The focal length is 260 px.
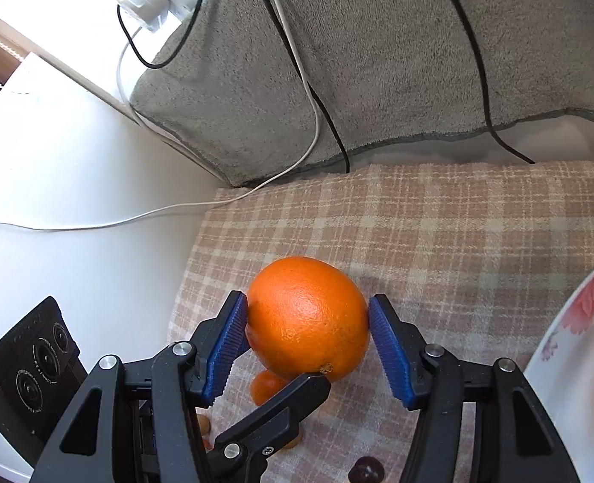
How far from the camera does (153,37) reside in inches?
7.25

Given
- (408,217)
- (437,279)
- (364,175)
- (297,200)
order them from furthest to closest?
(297,200), (364,175), (408,217), (437,279)

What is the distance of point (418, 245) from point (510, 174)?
9.1cm

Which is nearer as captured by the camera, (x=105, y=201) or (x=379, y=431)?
(x=379, y=431)

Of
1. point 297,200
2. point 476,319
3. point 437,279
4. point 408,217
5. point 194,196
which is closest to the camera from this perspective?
point 476,319

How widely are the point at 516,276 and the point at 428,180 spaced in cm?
10.1

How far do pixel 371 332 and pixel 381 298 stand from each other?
17mm

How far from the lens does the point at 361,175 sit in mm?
224

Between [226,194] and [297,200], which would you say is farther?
[226,194]

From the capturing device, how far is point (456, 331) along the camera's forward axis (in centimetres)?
13.2

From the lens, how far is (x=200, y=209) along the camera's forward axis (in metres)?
0.37

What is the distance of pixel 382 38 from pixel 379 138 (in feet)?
0.31

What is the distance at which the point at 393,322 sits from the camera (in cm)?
9.1

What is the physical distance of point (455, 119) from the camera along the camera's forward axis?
15.0 centimetres

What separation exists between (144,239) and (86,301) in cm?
12.3

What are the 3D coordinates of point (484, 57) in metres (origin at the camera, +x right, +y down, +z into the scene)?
(0.109, -0.107, 0.095)

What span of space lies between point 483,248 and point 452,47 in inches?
5.00

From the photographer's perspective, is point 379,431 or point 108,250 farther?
point 108,250

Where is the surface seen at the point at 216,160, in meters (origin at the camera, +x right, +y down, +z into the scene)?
(-0.109, -0.108, 0.332)

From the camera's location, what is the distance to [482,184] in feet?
0.50

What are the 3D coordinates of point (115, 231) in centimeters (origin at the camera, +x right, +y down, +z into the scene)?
(-23.6, -1.1, 28.4)

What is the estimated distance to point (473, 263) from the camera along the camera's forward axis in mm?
140

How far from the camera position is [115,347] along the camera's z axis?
277 millimetres
